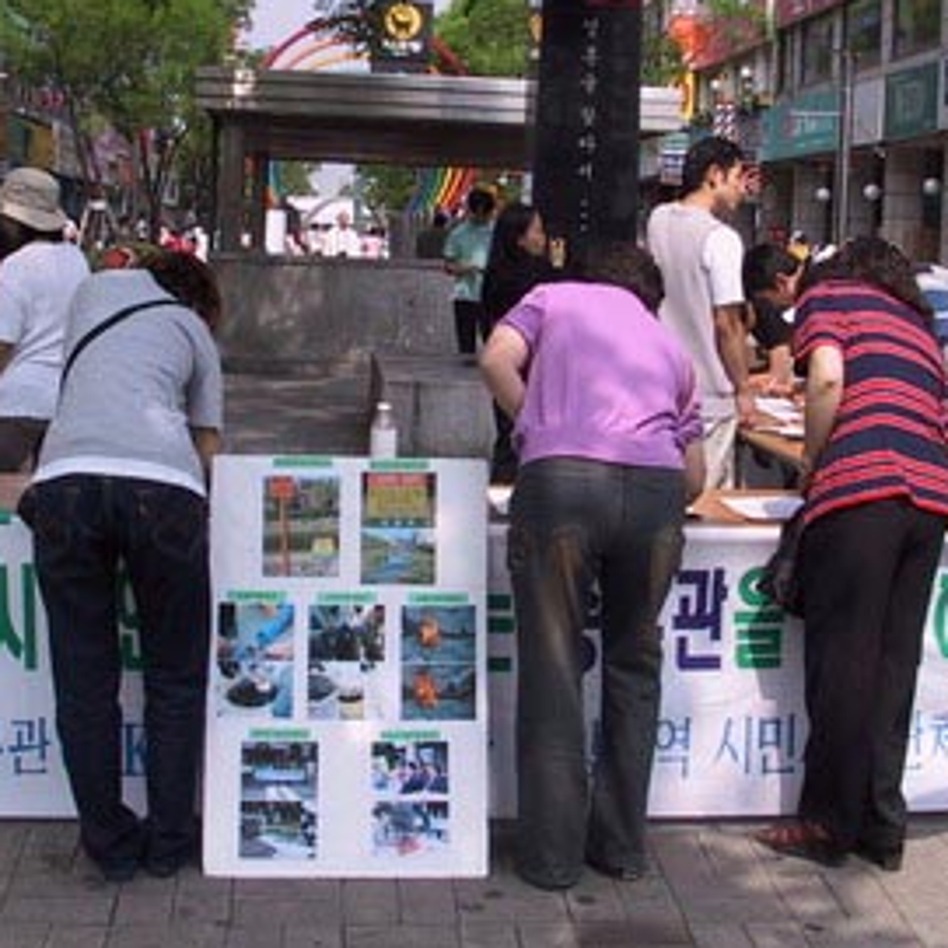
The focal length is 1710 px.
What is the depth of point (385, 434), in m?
5.906
